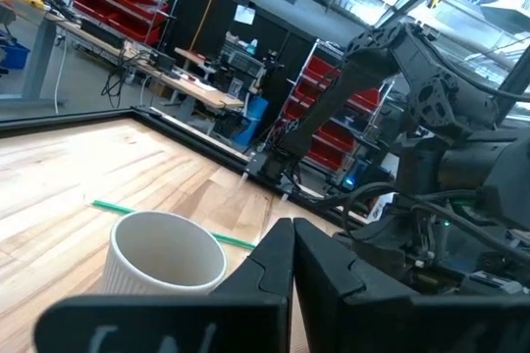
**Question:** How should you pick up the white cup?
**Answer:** Grip it gently by its rim or sides and keep it upright so that it doesn't tip over.

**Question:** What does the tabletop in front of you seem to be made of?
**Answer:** Light-coloured wood

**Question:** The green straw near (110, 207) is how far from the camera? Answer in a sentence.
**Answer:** The green straw near (110, 207) is at a depth of 41.6 cm.

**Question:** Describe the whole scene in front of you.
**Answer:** A white ribbed cup and a thin green stick, like a straw, are on a light tabletop close to my dark gripper. Another black robot arm is mounted at the edge of the table on the right. Behind it is a workshop-like room with desks, cables and shelves of red bins.

